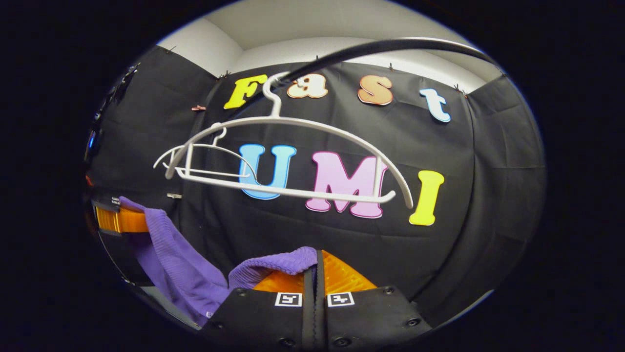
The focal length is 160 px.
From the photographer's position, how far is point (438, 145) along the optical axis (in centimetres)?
58.6

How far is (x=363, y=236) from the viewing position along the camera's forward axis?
24.55 inches

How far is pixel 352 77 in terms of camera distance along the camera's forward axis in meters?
0.673

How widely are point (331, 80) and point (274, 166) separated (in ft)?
2.030

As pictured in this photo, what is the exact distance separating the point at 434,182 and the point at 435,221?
8.56 inches

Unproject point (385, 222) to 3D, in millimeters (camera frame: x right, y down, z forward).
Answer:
(317, 211, 612)

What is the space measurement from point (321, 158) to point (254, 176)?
336 millimetres

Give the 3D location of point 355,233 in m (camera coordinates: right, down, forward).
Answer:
(0.183, 0.267, 0.631)

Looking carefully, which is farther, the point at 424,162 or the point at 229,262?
the point at 229,262

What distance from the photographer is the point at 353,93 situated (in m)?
0.669

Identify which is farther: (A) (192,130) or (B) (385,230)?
(A) (192,130)

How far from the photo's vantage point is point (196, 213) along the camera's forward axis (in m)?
0.836

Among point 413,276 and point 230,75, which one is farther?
point 230,75

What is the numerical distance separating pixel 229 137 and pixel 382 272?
1151 millimetres

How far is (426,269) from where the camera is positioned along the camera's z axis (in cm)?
55.0

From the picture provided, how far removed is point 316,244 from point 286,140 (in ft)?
1.858

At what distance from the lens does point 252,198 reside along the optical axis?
0.722m

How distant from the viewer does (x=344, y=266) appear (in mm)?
104

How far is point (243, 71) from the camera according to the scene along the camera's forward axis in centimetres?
80.0

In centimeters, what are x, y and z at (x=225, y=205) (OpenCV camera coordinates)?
(-48.7, 16.1, 75.4)

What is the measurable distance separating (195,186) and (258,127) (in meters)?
0.617
